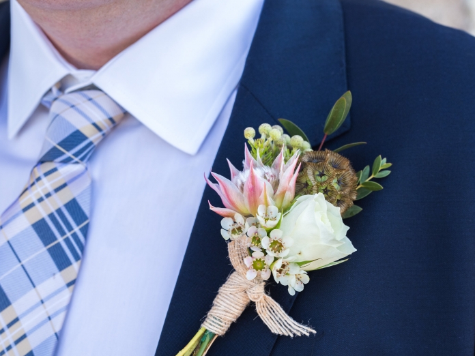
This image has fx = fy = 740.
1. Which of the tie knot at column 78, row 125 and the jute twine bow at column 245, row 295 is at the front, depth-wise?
jute twine bow
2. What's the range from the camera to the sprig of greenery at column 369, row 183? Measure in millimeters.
343
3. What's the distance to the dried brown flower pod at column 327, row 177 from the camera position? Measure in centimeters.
32.6
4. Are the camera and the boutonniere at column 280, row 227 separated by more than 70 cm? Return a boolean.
false
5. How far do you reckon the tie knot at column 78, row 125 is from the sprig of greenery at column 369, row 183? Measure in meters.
0.166
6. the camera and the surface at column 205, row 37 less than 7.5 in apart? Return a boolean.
false
